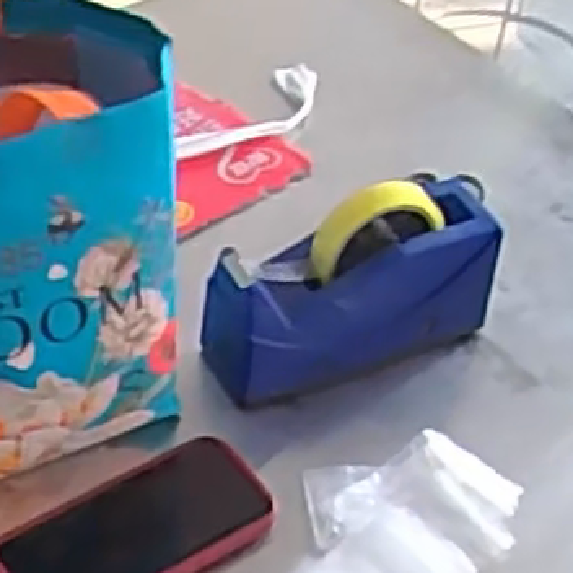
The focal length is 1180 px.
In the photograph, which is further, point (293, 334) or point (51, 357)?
point (293, 334)

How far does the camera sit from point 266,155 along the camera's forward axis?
40.98 inches

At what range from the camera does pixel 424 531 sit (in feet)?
2.413

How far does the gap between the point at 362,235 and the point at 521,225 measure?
247 millimetres

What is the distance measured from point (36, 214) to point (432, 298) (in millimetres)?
307

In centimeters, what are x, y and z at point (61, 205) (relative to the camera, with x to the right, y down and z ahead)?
(-12.1, -4.3, 64.3)

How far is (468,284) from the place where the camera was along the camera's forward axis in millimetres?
853

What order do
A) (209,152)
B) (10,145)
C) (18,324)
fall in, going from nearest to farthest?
(10,145)
(18,324)
(209,152)

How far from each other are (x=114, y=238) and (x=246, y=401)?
19.0 cm

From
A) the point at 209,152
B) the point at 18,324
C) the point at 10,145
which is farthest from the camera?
the point at 209,152

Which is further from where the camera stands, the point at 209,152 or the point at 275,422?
the point at 209,152

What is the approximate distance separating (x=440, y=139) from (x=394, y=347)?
0.313 m

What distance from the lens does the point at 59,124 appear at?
2.029 ft

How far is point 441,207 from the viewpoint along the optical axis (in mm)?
843

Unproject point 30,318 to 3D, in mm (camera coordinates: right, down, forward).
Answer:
(-146, 18, 675)

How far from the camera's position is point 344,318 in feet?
2.645

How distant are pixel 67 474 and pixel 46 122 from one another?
10.18 inches

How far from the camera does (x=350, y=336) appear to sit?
32.18 inches

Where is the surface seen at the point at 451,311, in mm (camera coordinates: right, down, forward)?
(119, 19, 860)

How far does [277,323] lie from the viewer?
78.1 centimetres

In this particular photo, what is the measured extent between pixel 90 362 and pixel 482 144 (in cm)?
53.7

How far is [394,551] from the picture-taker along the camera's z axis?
71.1 cm
